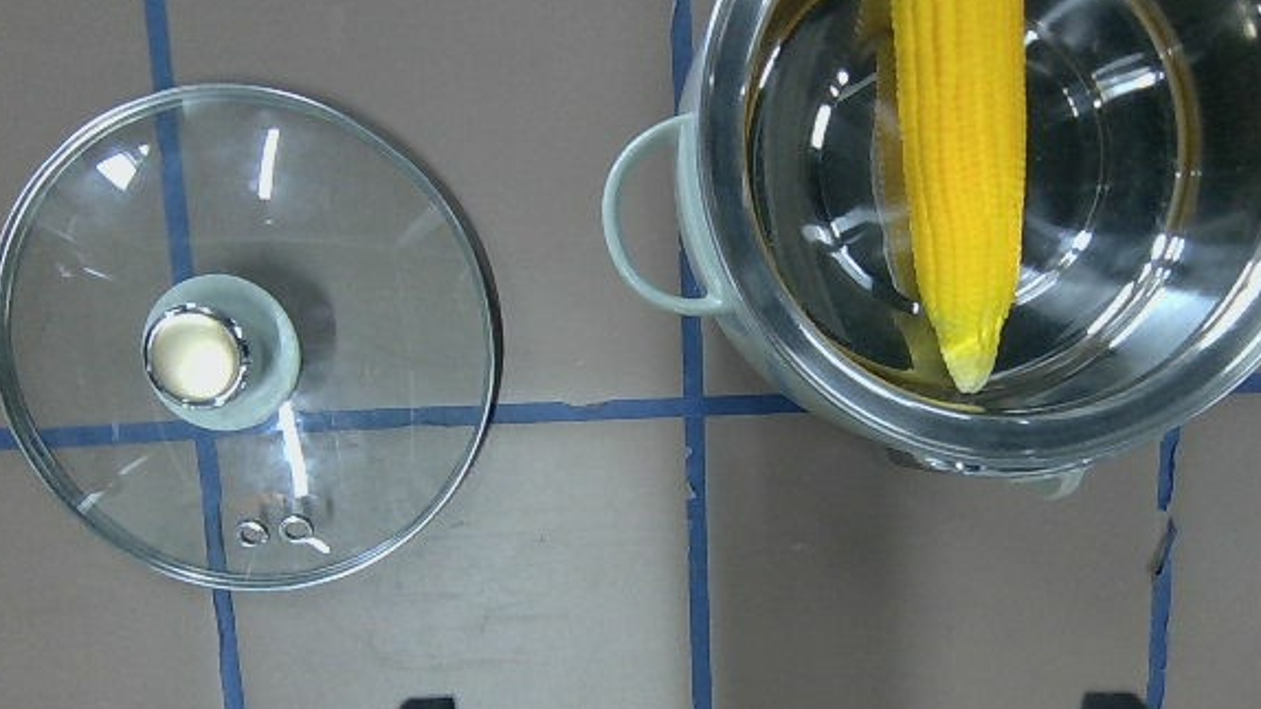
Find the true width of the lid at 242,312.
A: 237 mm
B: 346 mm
A
